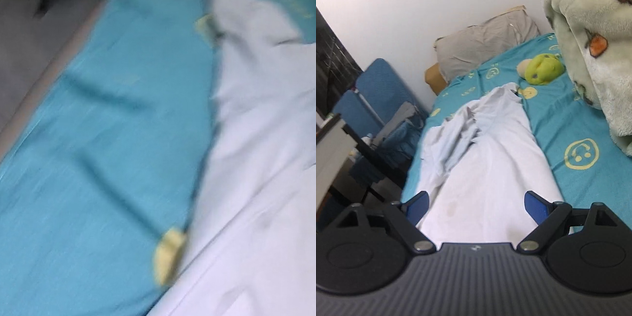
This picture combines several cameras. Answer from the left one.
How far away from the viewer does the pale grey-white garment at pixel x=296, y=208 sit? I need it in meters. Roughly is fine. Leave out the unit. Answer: 0.33
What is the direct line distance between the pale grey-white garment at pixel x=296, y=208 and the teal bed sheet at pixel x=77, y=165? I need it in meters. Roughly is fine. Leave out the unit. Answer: 0.19
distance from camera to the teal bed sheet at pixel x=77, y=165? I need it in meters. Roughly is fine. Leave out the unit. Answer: 0.26
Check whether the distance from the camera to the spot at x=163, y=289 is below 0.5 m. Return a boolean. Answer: true
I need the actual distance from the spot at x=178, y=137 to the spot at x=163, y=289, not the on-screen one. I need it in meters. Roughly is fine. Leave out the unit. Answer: 0.13
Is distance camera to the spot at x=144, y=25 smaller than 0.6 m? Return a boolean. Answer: true
